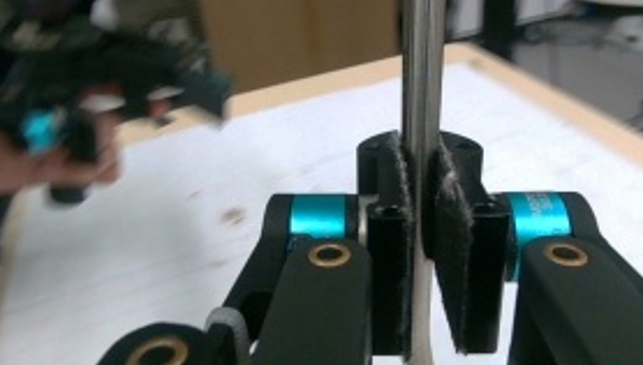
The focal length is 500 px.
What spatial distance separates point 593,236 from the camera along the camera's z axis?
0.075 metres

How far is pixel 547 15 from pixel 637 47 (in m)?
0.449

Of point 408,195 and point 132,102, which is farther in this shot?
point 132,102

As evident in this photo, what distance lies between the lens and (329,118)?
1.793ft

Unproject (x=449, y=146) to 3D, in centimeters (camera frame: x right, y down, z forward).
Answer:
(2.6, -0.7, 9.8)

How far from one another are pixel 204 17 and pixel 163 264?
4.789 feet

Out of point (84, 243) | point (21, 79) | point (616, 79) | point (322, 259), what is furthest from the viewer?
point (616, 79)

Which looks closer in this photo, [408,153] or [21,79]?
[408,153]

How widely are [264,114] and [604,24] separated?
244.0cm

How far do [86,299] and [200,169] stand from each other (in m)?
0.161

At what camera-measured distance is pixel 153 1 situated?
7.451 feet

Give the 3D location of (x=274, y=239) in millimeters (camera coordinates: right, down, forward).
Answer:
(-7, 9, 83)

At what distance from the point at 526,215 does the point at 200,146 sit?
18.78 inches

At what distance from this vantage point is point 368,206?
3.23 inches

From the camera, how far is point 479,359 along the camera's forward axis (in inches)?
11.34

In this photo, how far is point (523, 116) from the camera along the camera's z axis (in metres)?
0.503

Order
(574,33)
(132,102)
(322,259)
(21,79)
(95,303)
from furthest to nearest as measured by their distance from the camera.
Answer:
(574,33)
(95,303)
(132,102)
(21,79)
(322,259)

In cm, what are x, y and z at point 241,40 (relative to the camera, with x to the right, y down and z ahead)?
(-27.4, -49.6, 175.1)

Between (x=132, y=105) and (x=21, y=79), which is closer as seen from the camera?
(x=21, y=79)

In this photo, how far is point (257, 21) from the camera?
172.4 cm

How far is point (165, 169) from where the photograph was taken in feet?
1.637

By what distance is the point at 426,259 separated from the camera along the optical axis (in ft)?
0.353

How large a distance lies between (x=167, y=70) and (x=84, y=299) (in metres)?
0.188
